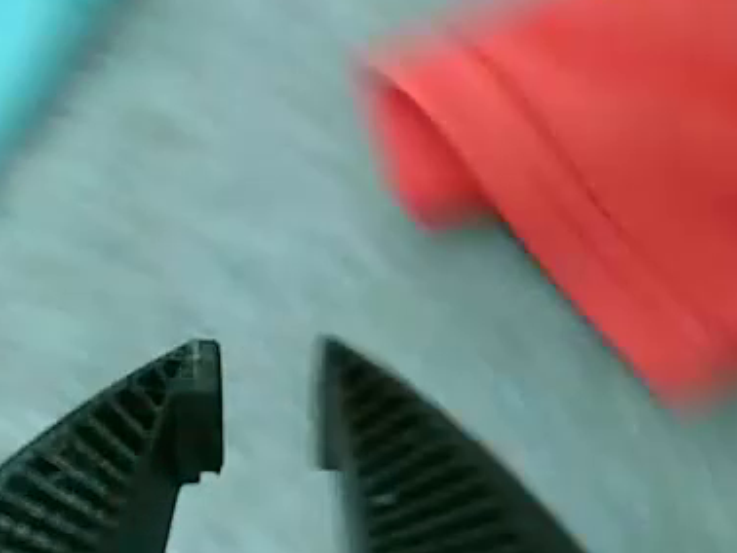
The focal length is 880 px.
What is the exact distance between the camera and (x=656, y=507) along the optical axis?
0.20m

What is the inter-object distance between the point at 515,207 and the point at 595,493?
2.52 inches

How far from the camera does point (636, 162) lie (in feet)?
0.62

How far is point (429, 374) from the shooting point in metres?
0.20

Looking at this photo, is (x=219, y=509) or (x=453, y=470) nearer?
(x=453, y=470)

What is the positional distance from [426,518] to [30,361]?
0.13m

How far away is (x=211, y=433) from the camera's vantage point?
120mm

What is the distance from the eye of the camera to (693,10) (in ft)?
0.63

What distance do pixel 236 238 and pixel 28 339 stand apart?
0.05m

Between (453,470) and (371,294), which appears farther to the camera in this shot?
(371,294)

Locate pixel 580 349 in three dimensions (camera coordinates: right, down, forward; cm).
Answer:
(4.5, 1.5, 20.1)

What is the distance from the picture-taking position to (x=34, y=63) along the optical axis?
19.2cm

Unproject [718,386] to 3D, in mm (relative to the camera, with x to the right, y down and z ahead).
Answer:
(73, 23, 202)

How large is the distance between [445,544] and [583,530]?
0.392 feet

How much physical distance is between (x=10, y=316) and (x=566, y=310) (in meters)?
0.12

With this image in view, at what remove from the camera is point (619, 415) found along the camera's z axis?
20.1 centimetres

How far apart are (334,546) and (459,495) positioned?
10.9 centimetres

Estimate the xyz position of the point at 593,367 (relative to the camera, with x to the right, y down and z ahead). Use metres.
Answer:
(0.048, 0.019, 0.201)

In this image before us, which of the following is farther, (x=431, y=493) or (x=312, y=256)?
(x=312, y=256)

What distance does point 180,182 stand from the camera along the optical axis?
0.650ft

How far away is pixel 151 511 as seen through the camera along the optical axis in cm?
10.4
